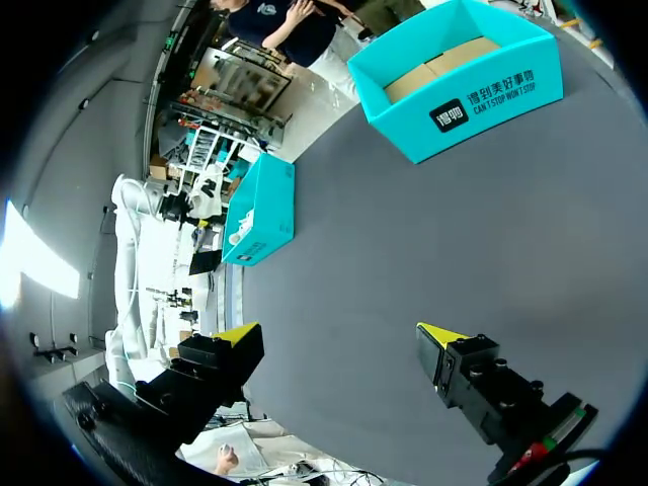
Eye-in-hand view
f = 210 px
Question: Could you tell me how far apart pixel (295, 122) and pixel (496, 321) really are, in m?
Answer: Roughly 3.587 m

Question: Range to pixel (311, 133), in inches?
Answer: Roughly 96.6 in

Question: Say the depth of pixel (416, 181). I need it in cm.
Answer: Roughly 36.2 cm

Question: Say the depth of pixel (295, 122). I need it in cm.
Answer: Roughly 293.6 cm

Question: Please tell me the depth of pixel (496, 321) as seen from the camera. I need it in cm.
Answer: Roughly 22.5 cm

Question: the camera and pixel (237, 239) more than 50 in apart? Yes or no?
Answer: No

